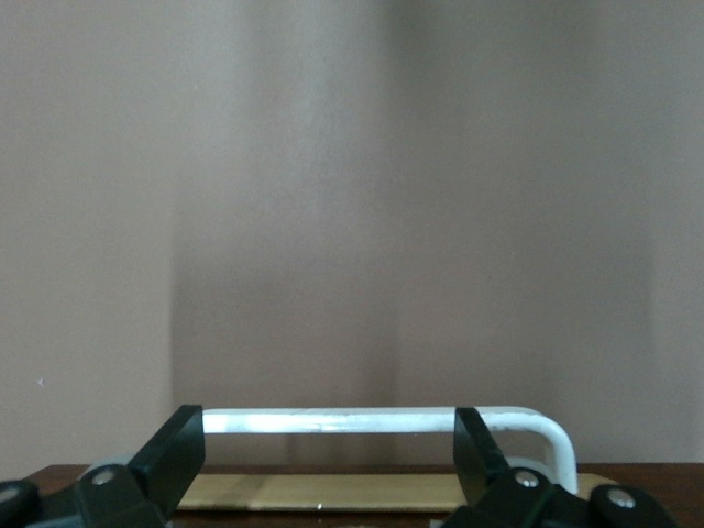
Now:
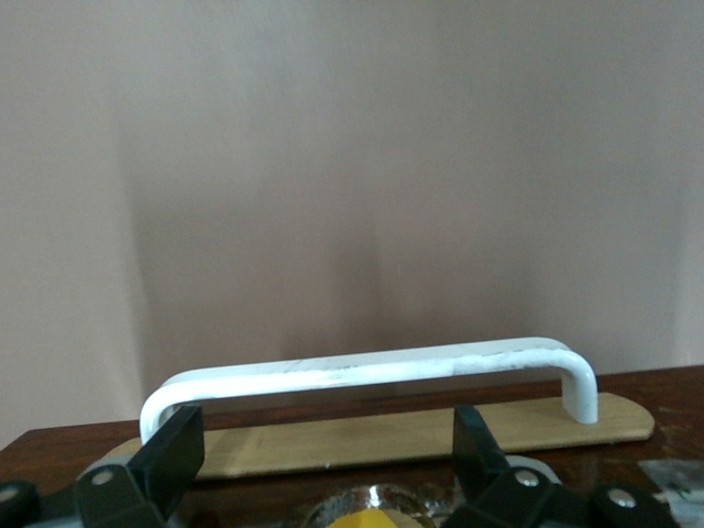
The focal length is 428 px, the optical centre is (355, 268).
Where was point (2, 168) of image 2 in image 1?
[83, 306]
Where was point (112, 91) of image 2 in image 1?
[186, 254]
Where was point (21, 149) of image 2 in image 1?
[102, 292]
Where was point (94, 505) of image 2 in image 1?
on the gripper
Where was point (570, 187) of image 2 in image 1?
[580, 374]
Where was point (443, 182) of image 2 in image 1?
[462, 357]
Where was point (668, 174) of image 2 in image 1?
[675, 371]
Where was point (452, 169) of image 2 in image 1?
[470, 347]
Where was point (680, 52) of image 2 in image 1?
[674, 266]
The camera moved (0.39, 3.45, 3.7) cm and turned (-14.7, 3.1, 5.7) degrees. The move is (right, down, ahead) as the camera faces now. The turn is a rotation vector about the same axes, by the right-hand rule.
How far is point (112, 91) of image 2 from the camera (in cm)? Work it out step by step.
Same point in image 1: (186, 254)
Lens distortion: small
Corrected for the turn = (186, 254) rotated by (14.7, -3.1, -5.7) degrees = (145, 159)
Disparity in y = 159 − 91 = 68 px
Pixels from centre = 159 − 268 = -109 px
Depth = (focal length × move down − pixels from centre × move ahead) / disparity = (428 × 3.45 − (-109) × 3.7) / 68 = (1476.6 − (-403.3)) / 68 = 1879.9 / 68 = 27.6 cm
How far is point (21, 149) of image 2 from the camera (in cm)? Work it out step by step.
Same point in image 1: (102, 292)
Lens distortion: small
Corrected for the turn = (102, 292) rotated by (14.7, -3.1, -5.7) degrees = (65, 208)
Disparity in y = 208 − 149 = 59 px
Pixels from centre = 208 − 268 = -60 px
Depth = (focal length × move down − pixels from centre × move ahead) / disparity = (428 × 3.45 − (-60) × 3.7) / 59 = (1476.6 − (-222)) / 59 = 1698.6 / 59 = 28.8 cm
